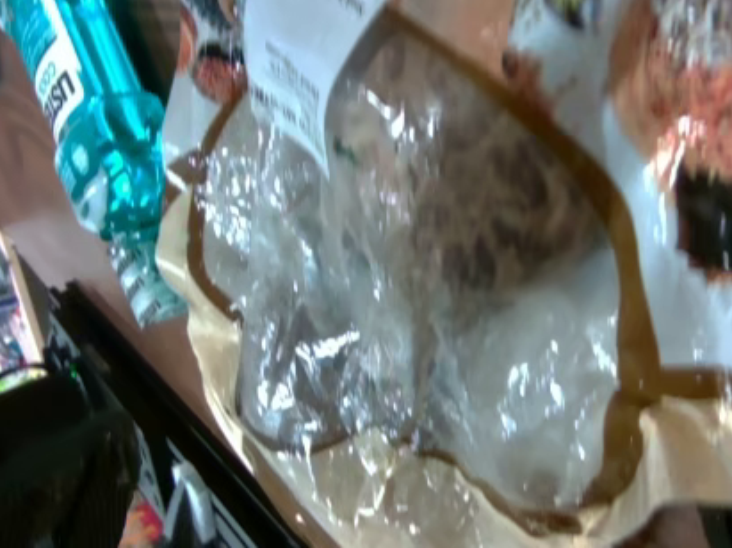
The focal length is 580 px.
The plastic-wrapped packet at pixel (542, 217) is positioned to the gripper's right.
In my own camera frame, to point at the plastic-wrapped packet at pixel (542, 217) I have to go up.
